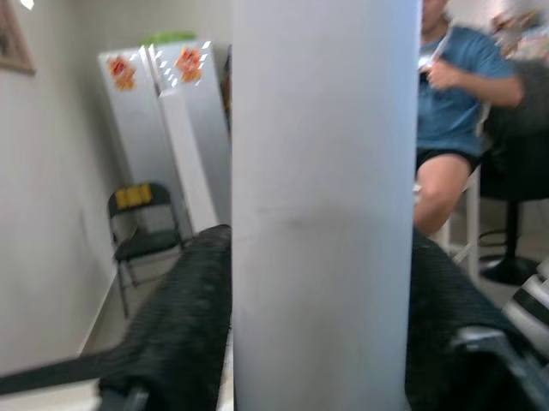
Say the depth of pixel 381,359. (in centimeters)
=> 6.1 centimeters
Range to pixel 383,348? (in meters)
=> 0.061 meters
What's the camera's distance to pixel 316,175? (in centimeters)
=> 5.8 centimeters
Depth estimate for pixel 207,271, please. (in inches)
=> 2.9 inches
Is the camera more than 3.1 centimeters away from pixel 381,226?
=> Yep
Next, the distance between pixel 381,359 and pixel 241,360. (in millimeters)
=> 25 millimeters
